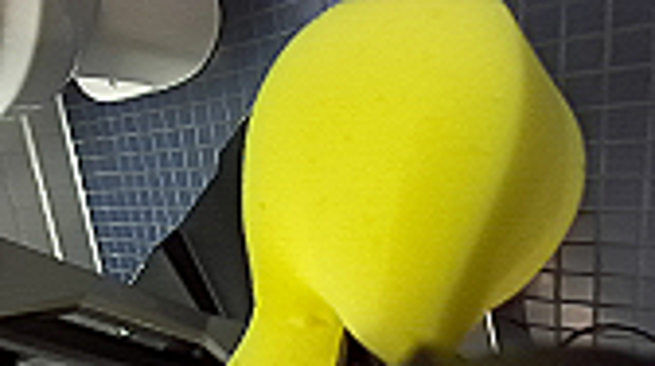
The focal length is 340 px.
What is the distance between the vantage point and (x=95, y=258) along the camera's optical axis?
108.9 cm

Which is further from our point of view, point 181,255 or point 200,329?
point 181,255

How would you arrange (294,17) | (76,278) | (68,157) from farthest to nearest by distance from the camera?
(68,157)
(294,17)
(76,278)

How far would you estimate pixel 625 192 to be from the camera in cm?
50.9

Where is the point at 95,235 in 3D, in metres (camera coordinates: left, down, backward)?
(0.705, 0.157, -1.072)

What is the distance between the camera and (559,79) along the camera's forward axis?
20.36 inches

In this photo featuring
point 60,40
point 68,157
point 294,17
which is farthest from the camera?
point 68,157

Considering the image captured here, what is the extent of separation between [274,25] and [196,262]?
0.480 metres

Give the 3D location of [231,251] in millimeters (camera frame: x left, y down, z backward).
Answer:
(131, 99, -515)

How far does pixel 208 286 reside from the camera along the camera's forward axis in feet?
1.788

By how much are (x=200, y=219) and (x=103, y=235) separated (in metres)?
0.698

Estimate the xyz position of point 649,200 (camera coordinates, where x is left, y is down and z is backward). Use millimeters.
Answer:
(-492, 21, -501)

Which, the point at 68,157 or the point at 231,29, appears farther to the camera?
the point at 68,157

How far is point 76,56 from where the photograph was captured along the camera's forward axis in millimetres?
530

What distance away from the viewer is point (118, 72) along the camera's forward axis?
0.664m

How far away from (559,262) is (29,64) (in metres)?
0.847

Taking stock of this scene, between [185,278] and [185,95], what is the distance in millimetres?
464

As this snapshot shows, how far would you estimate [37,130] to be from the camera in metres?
0.973

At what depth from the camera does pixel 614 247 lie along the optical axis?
0.526 meters

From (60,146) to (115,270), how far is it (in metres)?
0.415

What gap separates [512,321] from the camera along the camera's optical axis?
1.994ft

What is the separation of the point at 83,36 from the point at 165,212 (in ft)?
1.615
